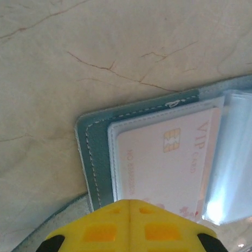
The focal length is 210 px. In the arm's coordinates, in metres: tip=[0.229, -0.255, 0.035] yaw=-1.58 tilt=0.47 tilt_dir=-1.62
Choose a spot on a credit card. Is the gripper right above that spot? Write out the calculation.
Credit card: pixel (166, 162)
Spot straight below the gripper: (120, 197)
Error right in the picture ≈ 0.024 m
Error up in the picture ≈ 0.012 m
Picture right, in the arm's axes = (cos(yaw), sin(yaw)) = (cos(-1.58), sin(-1.58)) = (-0.009, -1.000)
Picture up, in the arm's axes = (-sin(yaw), cos(yaw)) = (1.000, -0.009)
Move = error right * picture right + error up * picture up = 0.024 * (-0.009, -1.000) + 0.012 * (1.000, -0.009) = (0.012, -0.024) m
New position = tip + move = (0.229, -0.255) + (0.012, -0.024) = (0.241, -0.279) m
Length of the move = sqrt(0.012^2 + (-0.024)^2) = 0.027 m
Lined up (within 0.02 m)? 0.027 >= 0.02, so no
